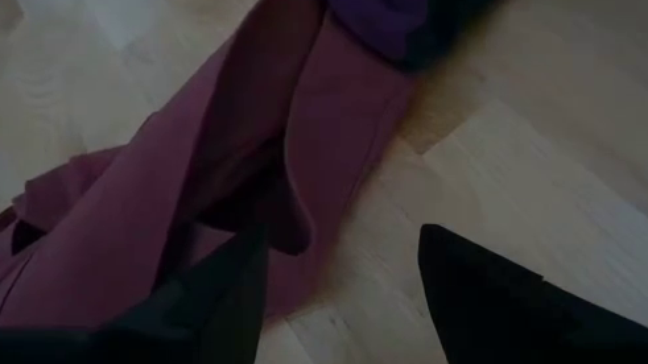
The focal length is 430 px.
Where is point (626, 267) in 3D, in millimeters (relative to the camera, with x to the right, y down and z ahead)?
(108, 30, 158)

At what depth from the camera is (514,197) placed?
17.6 cm

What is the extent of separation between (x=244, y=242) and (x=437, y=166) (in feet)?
0.387

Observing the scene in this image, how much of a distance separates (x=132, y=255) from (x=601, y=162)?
0.592ft

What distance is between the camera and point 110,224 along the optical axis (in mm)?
141

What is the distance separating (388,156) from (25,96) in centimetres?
23.5

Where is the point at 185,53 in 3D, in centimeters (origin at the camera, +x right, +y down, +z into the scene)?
(-8.2, -7.6, 24.7)

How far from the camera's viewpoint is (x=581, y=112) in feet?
0.604

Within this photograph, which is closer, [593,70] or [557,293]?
[557,293]

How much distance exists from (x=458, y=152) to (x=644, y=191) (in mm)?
68

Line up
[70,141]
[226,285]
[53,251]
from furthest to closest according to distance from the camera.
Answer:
[70,141]
[53,251]
[226,285]

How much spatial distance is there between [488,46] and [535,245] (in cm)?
9.7

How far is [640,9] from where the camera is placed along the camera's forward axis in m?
0.198

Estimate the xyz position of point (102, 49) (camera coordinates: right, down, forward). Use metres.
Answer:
(-0.143, -0.085, 0.264)

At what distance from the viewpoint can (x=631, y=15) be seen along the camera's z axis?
198 mm

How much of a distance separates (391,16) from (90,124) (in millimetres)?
181

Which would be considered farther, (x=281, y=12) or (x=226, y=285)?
(x=281, y=12)

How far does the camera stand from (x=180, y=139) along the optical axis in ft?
0.463

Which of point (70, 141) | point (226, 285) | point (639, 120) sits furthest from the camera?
point (70, 141)

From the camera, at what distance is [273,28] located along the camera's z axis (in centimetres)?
16.0

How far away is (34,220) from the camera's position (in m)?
0.161

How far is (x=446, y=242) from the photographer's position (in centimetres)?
9.5

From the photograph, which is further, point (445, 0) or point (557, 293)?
point (445, 0)
